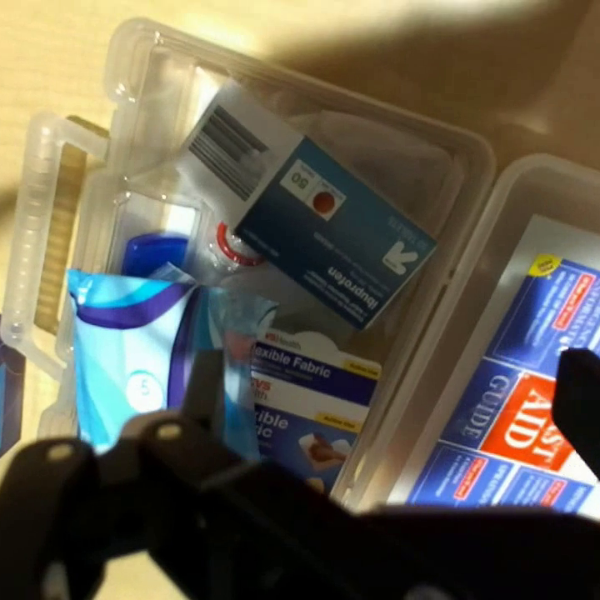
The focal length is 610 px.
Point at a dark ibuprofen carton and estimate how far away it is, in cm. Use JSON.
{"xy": [338, 229], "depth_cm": 26.1}
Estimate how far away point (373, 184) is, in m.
0.278
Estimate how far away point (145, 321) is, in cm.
28.7
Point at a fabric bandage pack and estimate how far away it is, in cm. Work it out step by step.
Pixel: (309, 408)
Endpoints: (253, 378), (359, 432)
Apparent size = sqrt((359 - 253)^2 + (432 - 378)^2) = 119 px
Actual size ≈ 5.9 cm
Depth = focal length * actual size / apparent size = 610 * 5.9 / 119 = 30.2 cm
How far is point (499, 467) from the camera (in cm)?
34.0
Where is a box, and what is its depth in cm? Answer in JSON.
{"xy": [476, 150], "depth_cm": 25.2}
